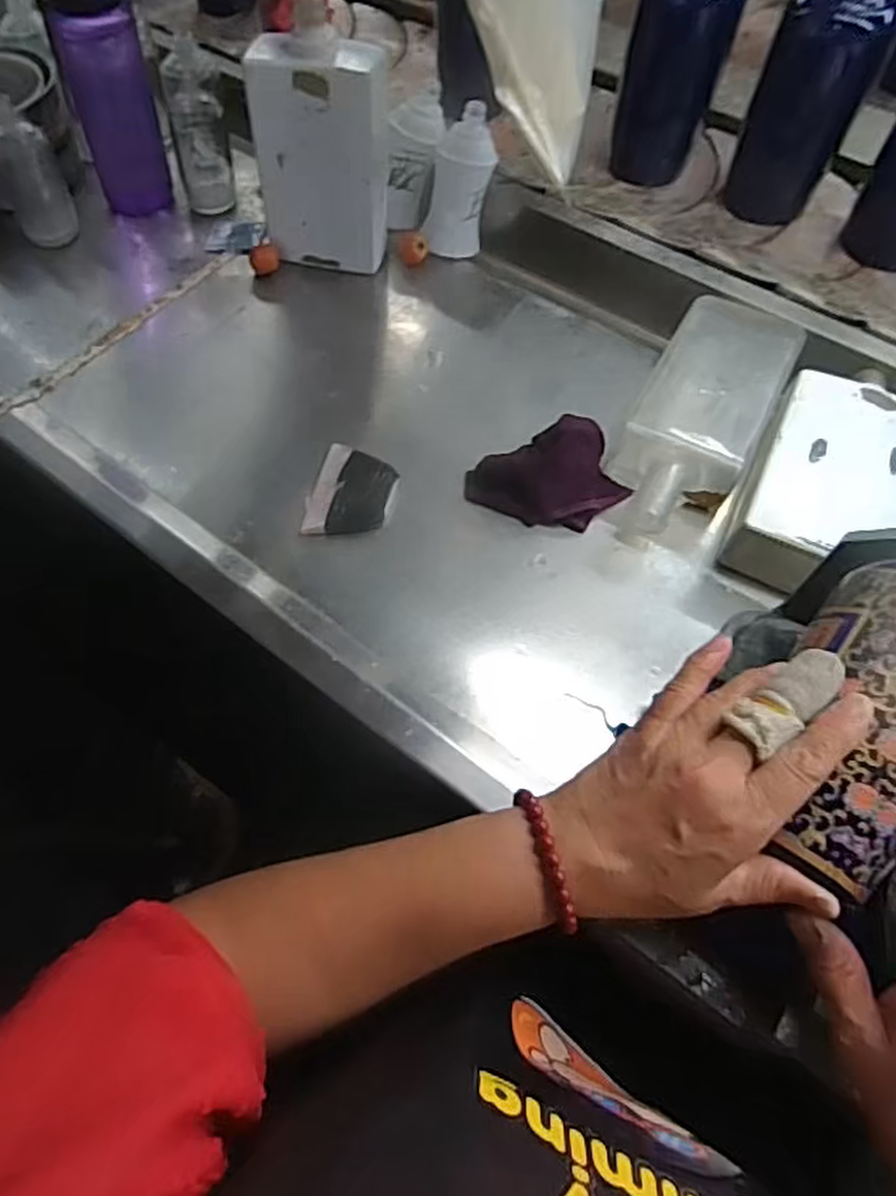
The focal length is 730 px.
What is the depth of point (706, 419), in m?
0.54
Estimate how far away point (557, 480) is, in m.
0.53
